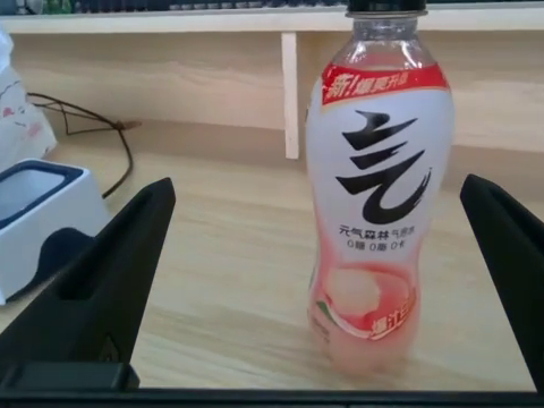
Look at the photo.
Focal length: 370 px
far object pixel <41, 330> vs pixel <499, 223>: pixel <499, 223>
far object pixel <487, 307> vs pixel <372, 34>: pixel <487, 307>
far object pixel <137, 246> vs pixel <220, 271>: pixel <220, 271>
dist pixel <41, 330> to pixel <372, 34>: 0.14 m
